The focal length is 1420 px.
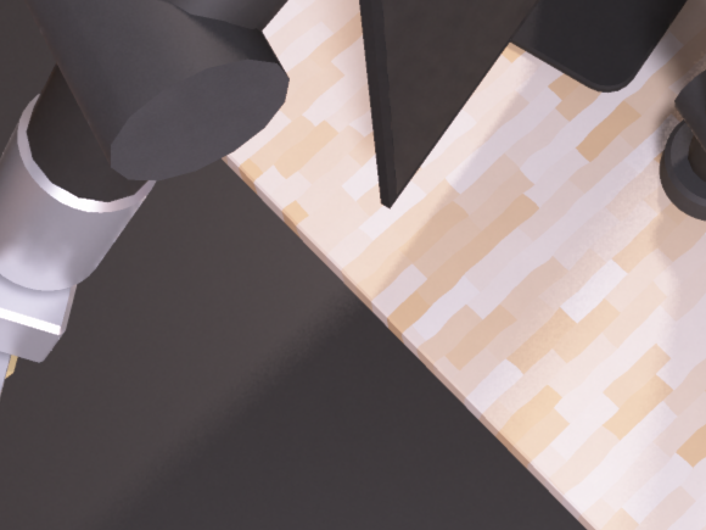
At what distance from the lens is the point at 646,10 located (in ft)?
3.709

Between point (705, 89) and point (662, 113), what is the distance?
0.134 metres

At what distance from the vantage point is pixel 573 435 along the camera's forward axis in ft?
3.389

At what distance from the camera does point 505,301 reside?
42.09 inches

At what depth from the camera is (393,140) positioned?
0.922m

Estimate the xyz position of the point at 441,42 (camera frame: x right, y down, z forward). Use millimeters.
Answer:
(55, -139, 891)

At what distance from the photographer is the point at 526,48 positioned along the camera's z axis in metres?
1.128

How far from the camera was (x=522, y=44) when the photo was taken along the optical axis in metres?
1.128

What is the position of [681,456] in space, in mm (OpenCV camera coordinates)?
(238, 138, 1023)

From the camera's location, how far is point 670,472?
1.020m

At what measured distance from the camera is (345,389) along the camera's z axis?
1.711m

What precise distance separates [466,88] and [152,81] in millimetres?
614

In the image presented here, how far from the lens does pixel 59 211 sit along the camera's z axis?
509 millimetres

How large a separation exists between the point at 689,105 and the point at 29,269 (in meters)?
0.578

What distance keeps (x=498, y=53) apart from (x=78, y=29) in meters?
0.638

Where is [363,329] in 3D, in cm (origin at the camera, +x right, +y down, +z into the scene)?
(1.3, 7.9, 173.4)
